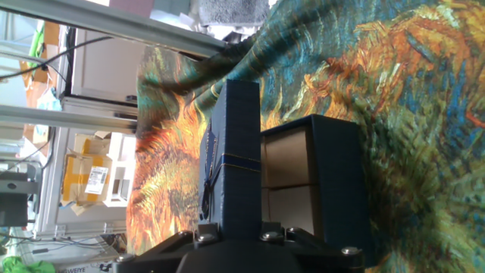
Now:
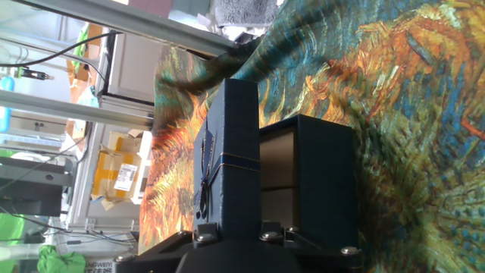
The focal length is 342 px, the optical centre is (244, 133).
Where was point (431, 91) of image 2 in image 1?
[434, 87]
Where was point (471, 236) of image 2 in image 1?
[482, 220]
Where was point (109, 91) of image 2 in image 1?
[72, 92]
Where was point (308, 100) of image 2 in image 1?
[307, 98]
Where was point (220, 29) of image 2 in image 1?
[204, 28]
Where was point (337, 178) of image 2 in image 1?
[349, 173]
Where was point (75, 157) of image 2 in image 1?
[38, 163]
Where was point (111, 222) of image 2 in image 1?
[82, 227]
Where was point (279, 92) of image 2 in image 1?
[275, 90]
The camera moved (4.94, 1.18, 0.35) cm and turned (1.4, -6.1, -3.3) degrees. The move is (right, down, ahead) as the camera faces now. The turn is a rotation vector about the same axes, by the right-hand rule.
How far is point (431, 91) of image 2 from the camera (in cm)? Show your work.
Same point in image 1: (434, 87)
Lens distortion: small
Corrected for the turn = (434, 87) rotated by (-1.4, 6.1, 3.3) degrees = (487, 105)
Parallax in x = 487 − 431 = 56 px
Pixels from centre = 487 − 244 = 243 px
Depth = (focal length × move right − pixels from centre × move ahead) / parallax = (342 × 4.94 − 243 × 0.35) / 56 = (1689.48 − 85.05) / 56 = 1604.43 / 56 = 28.7 cm
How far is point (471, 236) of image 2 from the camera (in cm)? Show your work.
Same point in image 1: (482, 220)
Lens distortion: small
Corrected for the turn = (482, 220) rotated by (-1.4, 6.1, 3.3) degrees = (536, 253)
Parallax in x = 536 − 471 = 65 px
Pixels from centre = 536 − 244 = 292 px
Depth = (focal length × move right − pixels from centre × move ahead) / parallax = (342 × 4.94 − 292 × 0.35) / 65 = (1689.48 − 102.2) / 65 = 1587.28 / 65 = 24.4 cm
